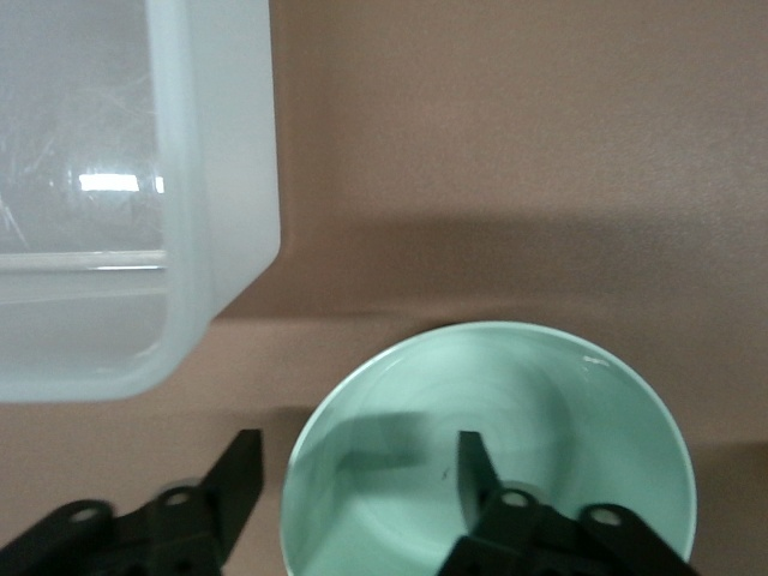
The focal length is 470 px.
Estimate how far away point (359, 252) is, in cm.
16.6
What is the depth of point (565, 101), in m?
0.159
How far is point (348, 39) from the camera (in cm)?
15.5
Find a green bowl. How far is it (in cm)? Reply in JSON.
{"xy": [569, 420], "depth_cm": 17.2}
